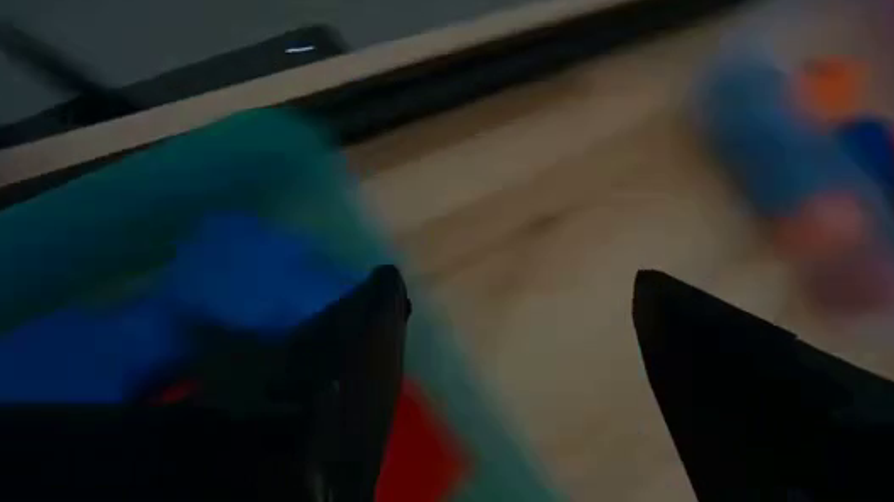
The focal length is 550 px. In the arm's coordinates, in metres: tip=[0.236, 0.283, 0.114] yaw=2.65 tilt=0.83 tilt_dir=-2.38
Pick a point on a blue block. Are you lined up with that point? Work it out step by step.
Blue block: pixel (255, 268)
Where the gripper would land if lowered straight down: (410, 369)
Offset right in the image ≈ -0.058 m
Offset up in the image ≈ 0.023 m
Image right, in the arm's axes = (cos(yaw), sin(yaw)) = (cos(2.65), sin(2.65)) = (-0.882, 0.472)
Image up, in the arm's axes = (-sin(yaw), cos(yaw)) = (-0.472, -0.882)
Move = offset right × image right + offset up × image up = -0.058 × (-0.882, 0.472) + 0.023 × (-0.472, -0.882) = (0.040, -0.048) m
Target = tip + move = (0.236, 0.283) + (0.040, -0.048) = (0.276, 0.235) m
Distance to move = √(0.040² + (-0.048)²) = 0.062 m
Lined up (within 0.02 m)? 0.062 ≥ 0.02, so no
